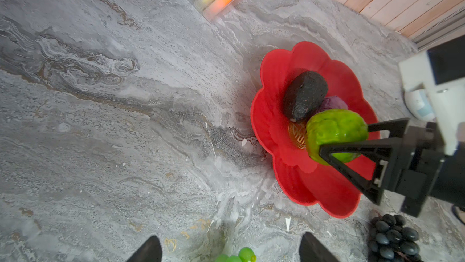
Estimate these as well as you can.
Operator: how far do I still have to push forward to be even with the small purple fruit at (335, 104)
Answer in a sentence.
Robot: Measured along the approach axis, the fingertips are short of the small purple fruit at (335, 104) by 21.1 centimeters.
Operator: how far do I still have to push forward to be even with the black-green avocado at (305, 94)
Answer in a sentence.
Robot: Counting only the direction the gripper points, the black-green avocado at (305, 94) is ahead of the jaw tips by 20.0 centimeters.
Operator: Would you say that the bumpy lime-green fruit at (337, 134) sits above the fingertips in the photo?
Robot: Yes.
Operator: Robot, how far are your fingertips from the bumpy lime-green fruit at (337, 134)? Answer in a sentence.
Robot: The distance from the fingertips to the bumpy lime-green fruit at (337, 134) is 17.7 centimeters.
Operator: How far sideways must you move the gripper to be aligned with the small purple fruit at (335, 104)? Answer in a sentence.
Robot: The side offset from the fingertips to the small purple fruit at (335, 104) works out to 16.4 centimeters right.
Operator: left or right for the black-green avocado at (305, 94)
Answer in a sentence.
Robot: With the gripper as reference, the black-green avocado at (305, 94) sits to the right.
